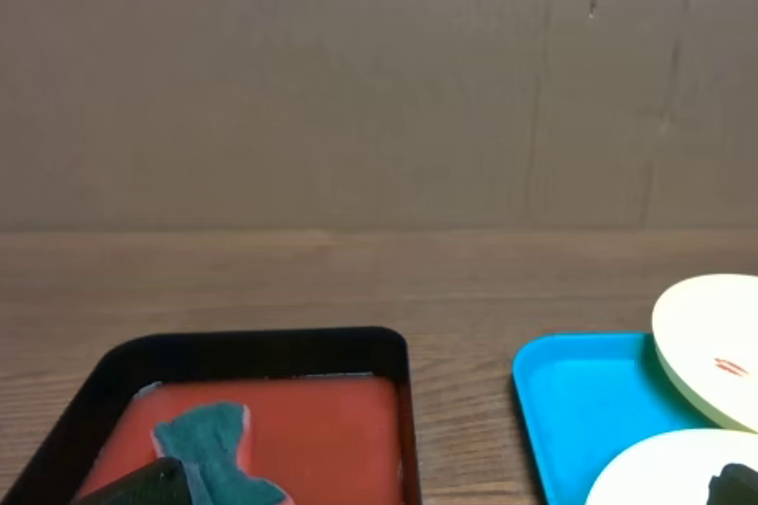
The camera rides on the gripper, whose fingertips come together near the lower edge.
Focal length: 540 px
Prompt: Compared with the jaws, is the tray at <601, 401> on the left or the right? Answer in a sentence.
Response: The lateral correction needed for the tray at <601, 401> is to the right.

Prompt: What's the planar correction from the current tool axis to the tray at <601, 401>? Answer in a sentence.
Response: The in-plane displacement from the gripper axis to the tray at <601, 401> amounts to 103 mm right and 152 mm down.

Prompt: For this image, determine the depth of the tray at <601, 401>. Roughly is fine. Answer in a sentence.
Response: Seen from the camera, the tray at <601, 401> lies at a depth of 366 mm.

